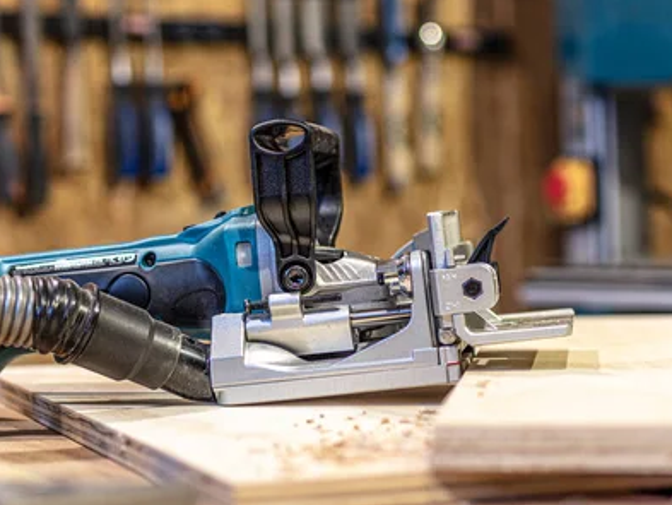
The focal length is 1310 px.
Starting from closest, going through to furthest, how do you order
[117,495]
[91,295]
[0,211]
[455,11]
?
[117,495], [91,295], [0,211], [455,11]

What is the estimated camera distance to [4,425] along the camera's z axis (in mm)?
1483

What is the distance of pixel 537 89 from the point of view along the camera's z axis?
398cm

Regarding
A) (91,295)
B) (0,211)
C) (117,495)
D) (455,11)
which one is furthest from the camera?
(455,11)

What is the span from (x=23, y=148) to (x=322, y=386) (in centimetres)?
198

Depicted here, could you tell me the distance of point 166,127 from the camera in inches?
129

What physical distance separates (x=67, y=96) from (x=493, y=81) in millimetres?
1353

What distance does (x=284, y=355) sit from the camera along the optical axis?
4.69 ft

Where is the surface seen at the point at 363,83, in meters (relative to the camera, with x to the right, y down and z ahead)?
(0.08, -0.47, 3.60)

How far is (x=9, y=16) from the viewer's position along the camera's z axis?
3.16 metres

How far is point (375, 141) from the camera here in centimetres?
370

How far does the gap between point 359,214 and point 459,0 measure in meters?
0.73

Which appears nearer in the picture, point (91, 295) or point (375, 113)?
point (91, 295)

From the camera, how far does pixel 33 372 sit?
71.3 inches

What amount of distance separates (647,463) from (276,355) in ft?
1.67

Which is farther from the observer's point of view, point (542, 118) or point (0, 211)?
point (542, 118)

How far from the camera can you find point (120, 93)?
3.27 m

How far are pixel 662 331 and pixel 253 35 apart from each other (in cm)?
197

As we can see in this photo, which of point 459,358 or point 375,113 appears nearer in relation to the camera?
point 459,358

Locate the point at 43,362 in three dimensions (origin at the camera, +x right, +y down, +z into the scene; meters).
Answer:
(-0.50, 0.19, 2.21)

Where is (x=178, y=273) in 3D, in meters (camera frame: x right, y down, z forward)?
(-0.19, 0.02, 1.55)

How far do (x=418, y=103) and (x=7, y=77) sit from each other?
3.91 ft

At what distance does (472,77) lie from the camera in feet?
12.8
